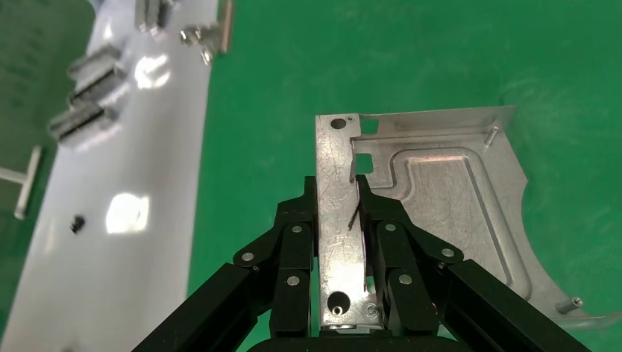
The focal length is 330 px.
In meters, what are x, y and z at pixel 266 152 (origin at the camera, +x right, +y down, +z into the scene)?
(-0.037, -0.020, 0.273)

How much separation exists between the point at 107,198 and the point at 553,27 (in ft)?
1.352

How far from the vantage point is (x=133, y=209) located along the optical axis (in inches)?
12.49

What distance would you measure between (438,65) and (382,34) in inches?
2.20

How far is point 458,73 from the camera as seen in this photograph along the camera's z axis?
23.0cm

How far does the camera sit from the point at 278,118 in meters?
0.278

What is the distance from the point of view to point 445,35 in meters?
0.242

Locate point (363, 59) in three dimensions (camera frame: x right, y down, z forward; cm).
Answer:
(4.3, -9.4, 26.3)

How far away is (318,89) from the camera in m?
0.271

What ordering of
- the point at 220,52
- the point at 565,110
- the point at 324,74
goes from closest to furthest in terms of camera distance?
the point at 565,110, the point at 324,74, the point at 220,52

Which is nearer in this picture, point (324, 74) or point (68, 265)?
point (324, 74)

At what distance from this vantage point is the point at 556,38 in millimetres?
211

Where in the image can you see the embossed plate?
[444,206]

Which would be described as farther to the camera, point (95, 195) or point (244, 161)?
point (95, 195)

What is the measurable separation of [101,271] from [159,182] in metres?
0.104

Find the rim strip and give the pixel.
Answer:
[338,214]

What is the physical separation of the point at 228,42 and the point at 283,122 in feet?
0.398

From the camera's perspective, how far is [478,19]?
0.774 feet

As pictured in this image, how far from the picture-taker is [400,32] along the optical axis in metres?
0.257
